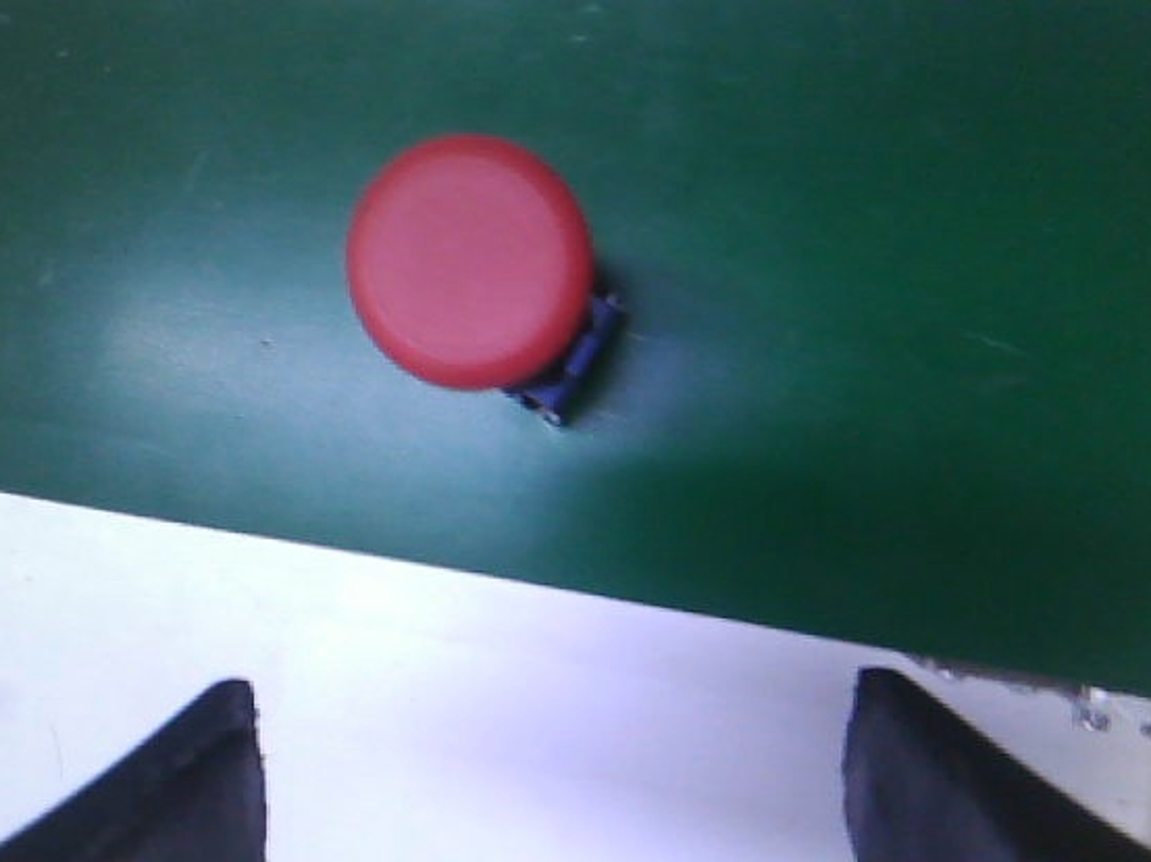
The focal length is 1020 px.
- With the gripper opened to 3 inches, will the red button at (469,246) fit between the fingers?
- yes
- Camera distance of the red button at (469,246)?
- about 5.8 inches
